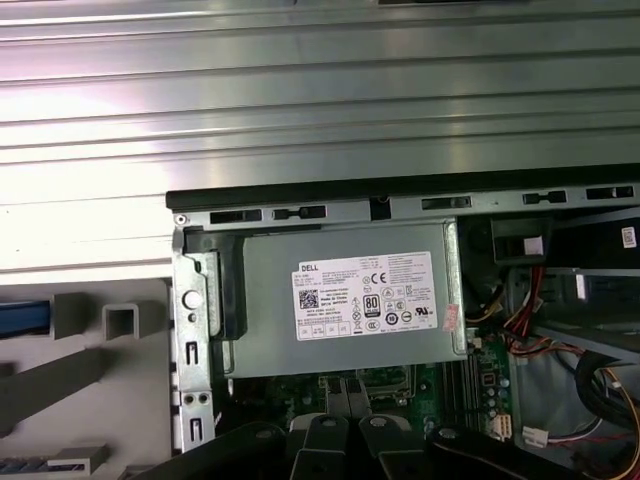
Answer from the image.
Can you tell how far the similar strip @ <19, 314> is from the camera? around 29.3cm
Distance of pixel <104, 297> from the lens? around 36.3cm
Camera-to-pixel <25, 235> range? around 36.9cm
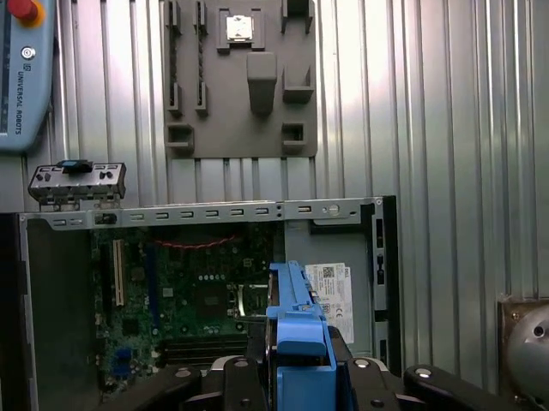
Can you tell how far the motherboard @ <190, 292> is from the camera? around 45.5cm
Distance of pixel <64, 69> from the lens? around 46.4cm
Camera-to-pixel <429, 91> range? around 48.1cm
